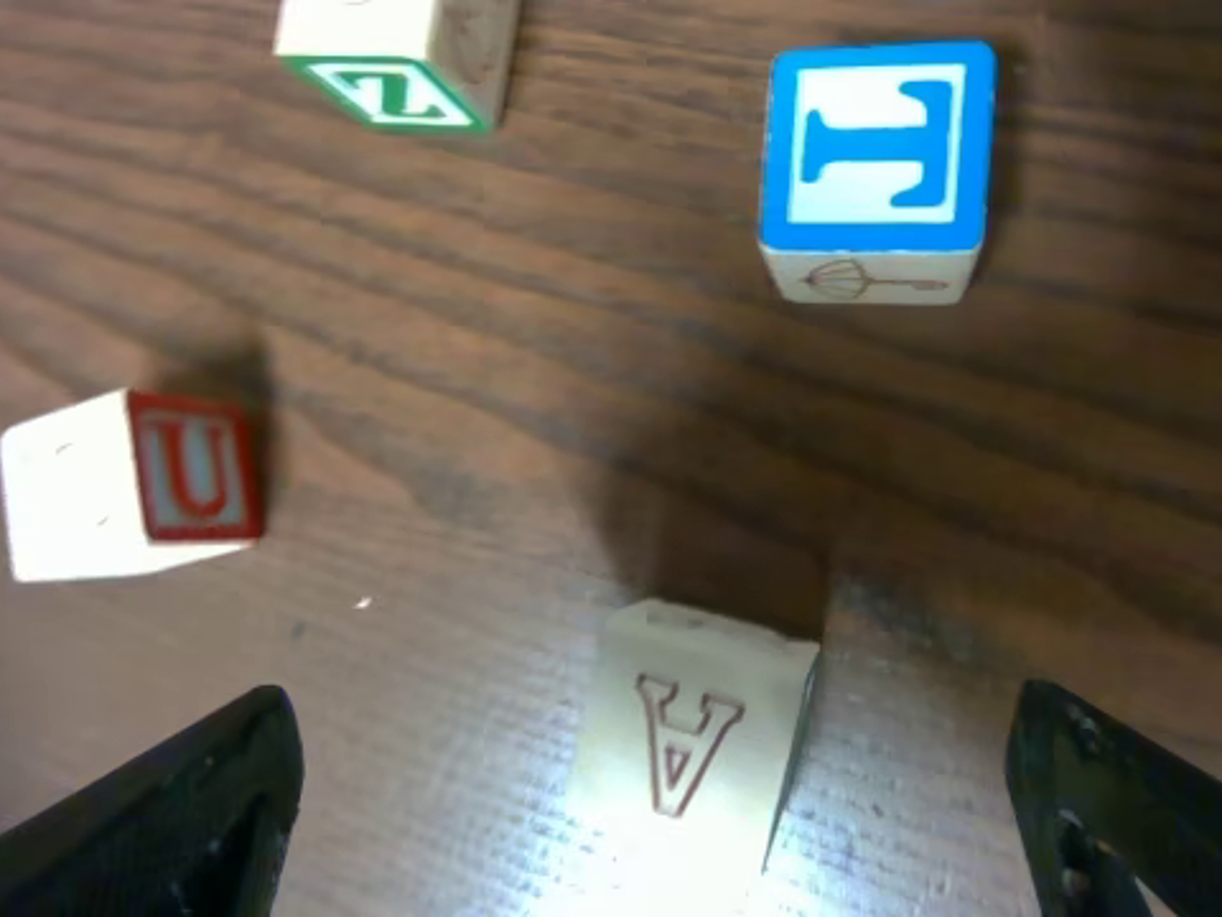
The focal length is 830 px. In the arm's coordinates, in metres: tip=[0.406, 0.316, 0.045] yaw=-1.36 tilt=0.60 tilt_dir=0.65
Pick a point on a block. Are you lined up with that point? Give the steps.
Block: pixel (696, 727)
Where the gripper would land if it went straight down: (682, 720)
Gap right in the image ≈ 0.002 m
Gap up in the image ≈ 0.000 m
Image right, in the arm's axes = (cos(yaw), sin(yaw)) = (cos(-1.36), sin(-1.36)) = (0.209, -0.978)
Image up, in the arm's axes = (-sin(yaw), cos(yaw)) = (0.978, 0.209)
Move = gap right · image right + gap up · image up = 0.002 · (0.209, -0.978) + 0.000 · (0.978, 0.209) = (0.000, -0.002) m
Goal = tip + move = (0.406, 0.316) + (0.000, -0.002) = (0.406, 0.314) m
Length of the move = √(0.000² + (-0.002)²) = 0.002 m
Lined up (within 0.02 m)? 0.002 < 0.02, so yes
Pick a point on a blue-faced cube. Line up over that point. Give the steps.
Blue-faced cube: pixel (877, 154)
Where the gripper would land if it went straight down: (682, 720)
Gap right in the image ≈ 0.028 m
Gap up in the image ≈ 0.078 m
Image right, in the arm's axes = (cos(yaw), sin(yaw)) = (cos(-1.36), sin(-1.36)) = (0.209, -0.978)
Image up, in the arm's axes = (-sin(yaw), cos(yaw)) = (0.978, 0.209)
Move = gap right · image right + gap up · image up = 0.028 · (0.209, -0.978) + 0.078 · (0.978, 0.209) = (0.082, -0.011) m
Goal = tip + move = (0.406, 0.316) + (0.082, -0.011) = (0.488, 0.305) m
Length of the move = √(0.082² + (-0.011)²) = 0.083 m
Lined up already (within 0.02 m)? 0.083 ≥ 0.02, so no
